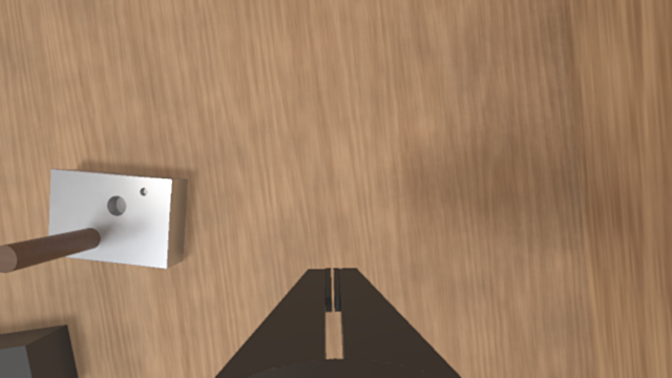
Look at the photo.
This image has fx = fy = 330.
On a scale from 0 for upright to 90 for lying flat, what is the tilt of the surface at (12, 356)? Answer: 90°
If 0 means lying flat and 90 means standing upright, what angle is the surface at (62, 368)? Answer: 90°
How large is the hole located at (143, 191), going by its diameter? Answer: 0.006 m
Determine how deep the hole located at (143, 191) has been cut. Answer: 0.005 m
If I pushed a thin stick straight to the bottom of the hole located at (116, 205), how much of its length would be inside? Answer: 0.009 m
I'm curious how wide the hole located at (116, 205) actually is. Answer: 0.015 m
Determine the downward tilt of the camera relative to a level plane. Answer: 84°
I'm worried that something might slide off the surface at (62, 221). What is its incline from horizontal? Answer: 0°
